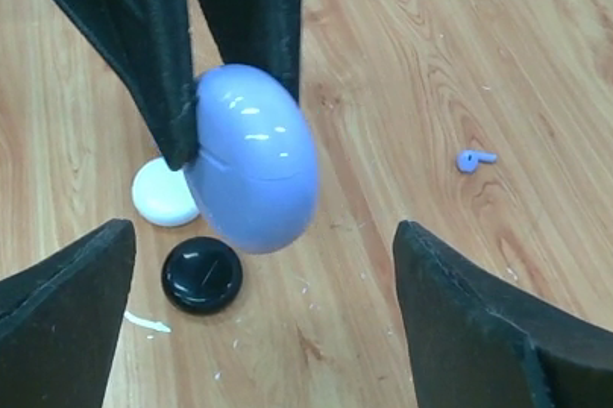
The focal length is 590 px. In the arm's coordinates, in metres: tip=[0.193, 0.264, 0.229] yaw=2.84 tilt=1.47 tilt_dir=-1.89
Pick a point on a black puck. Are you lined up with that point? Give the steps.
Black puck: pixel (204, 269)
Where the gripper would land if lowered straight down: (262, 235)
Offset right in the image ≈ -0.017 m
Offset up in the image ≈ 0.078 m, after correcting for the viewing angle (in raw pixels, the point is below the landing spot)
Image right, in the arm's axes = (cos(yaw), sin(yaw)) = (cos(2.84), sin(2.84)) = (-0.955, 0.297)
Image up, in the arm's axes = (-sin(yaw), cos(yaw)) = (-0.297, -0.955)
Move = offset right * image right + offset up * image up = -0.017 * (-0.955, 0.297) + 0.078 * (-0.297, -0.955) = (-0.007, -0.080) m
Target = tip + move = (0.193, 0.264) + (-0.007, -0.080) = (0.186, 0.184) m
Distance to move = sqrt((-0.007)^2 + (-0.080)^2) = 0.080 m
Lined up (within 0.02 m)? 0.080 >= 0.02, so no
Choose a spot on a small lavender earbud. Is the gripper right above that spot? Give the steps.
Small lavender earbud: pixel (469, 158)
Where the gripper would land if lowered straight down: (262, 235)
Offset right in the image ≈ 0.173 m
Offset up in the image ≈ 0.183 m
Image right, in the arm's axes = (cos(yaw), sin(yaw)) = (cos(2.84), sin(2.84)) = (-0.955, 0.297)
Image up, in the arm's axes = (-sin(yaw), cos(yaw)) = (-0.297, -0.955)
Move = offset right * image right + offset up * image up = 0.173 * (-0.955, 0.297) + 0.183 * (-0.297, -0.955) = (-0.220, -0.123) m
Target = tip + move = (0.193, 0.264) + (-0.220, -0.123) = (-0.027, 0.141) m
Distance to move = sqrt((-0.220)^2 + (-0.123)^2) = 0.252 m
Lined up (within 0.02 m)? 0.252 >= 0.02, so no
